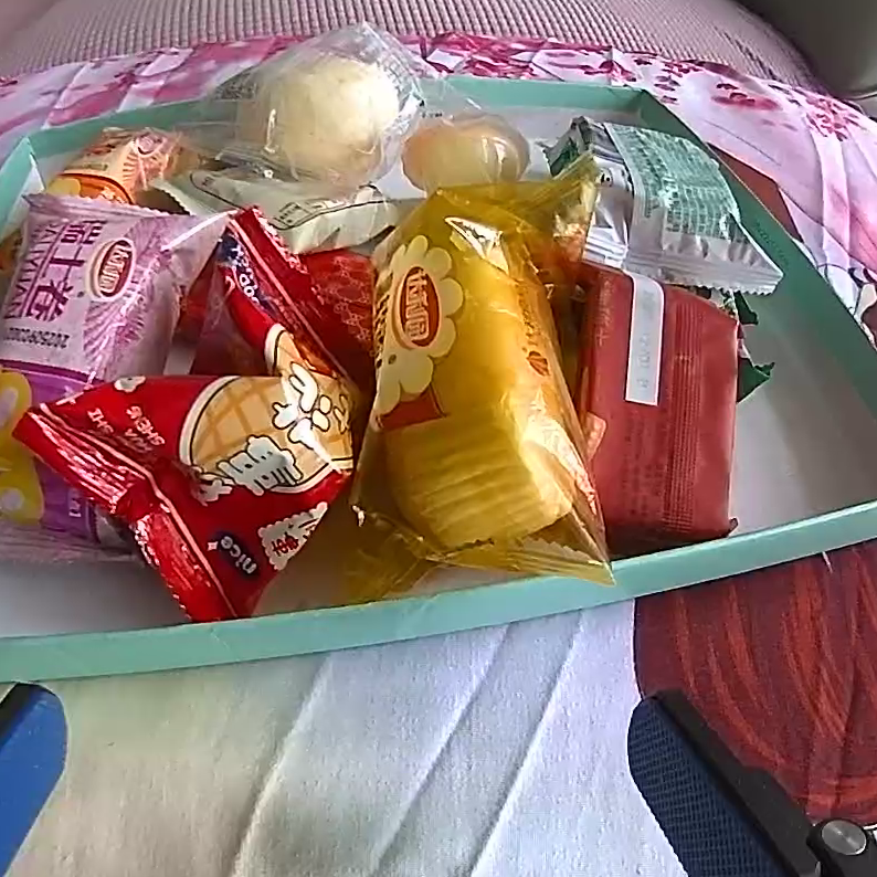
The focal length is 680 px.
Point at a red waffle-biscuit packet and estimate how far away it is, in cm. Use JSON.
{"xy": [221, 473], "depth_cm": 13.5}
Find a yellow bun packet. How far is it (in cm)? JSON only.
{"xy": [473, 467], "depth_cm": 12.5}
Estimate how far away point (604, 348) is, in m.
0.152
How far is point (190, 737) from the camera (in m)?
0.143
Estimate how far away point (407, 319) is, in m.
0.134
